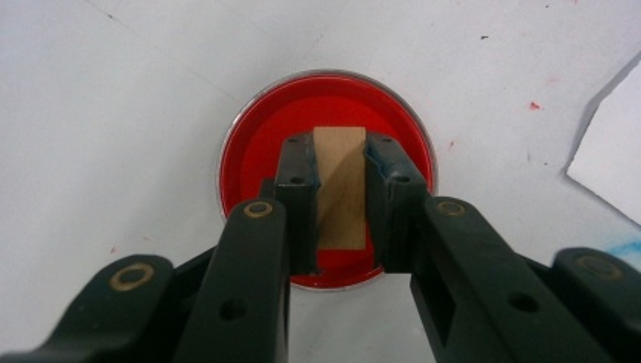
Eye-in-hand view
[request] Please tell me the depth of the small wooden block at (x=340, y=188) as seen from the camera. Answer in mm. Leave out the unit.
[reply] 101
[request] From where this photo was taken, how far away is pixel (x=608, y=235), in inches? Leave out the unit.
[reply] 4.9
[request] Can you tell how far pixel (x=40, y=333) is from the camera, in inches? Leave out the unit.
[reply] 5.6
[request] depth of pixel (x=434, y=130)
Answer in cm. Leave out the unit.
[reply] 12.7
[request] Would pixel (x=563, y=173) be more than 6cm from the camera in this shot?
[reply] Yes
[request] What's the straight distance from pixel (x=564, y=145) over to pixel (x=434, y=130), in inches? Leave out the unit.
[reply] 1.9
